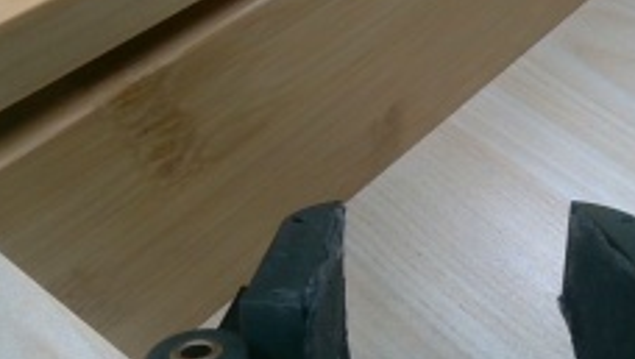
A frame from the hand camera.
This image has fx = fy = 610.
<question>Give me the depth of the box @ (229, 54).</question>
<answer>That's 11.0 cm.</answer>
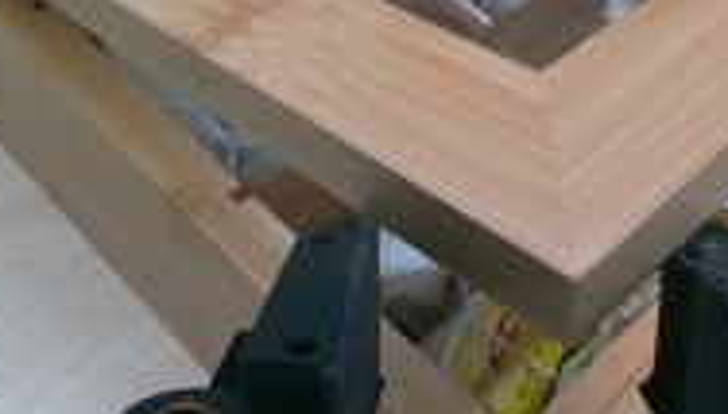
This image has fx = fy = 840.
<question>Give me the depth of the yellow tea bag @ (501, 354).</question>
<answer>That's 15.9 cm.</answer>
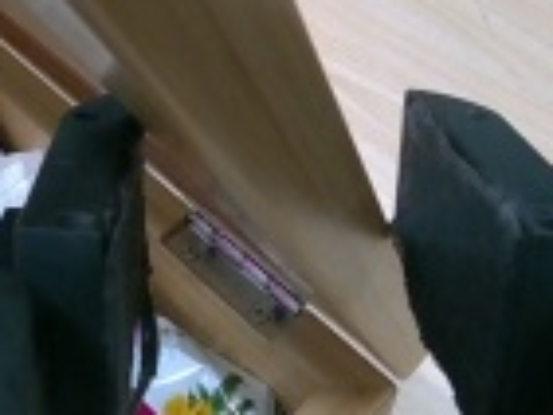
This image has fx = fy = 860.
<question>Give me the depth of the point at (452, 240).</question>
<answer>That's 8.7 cm.</answer>
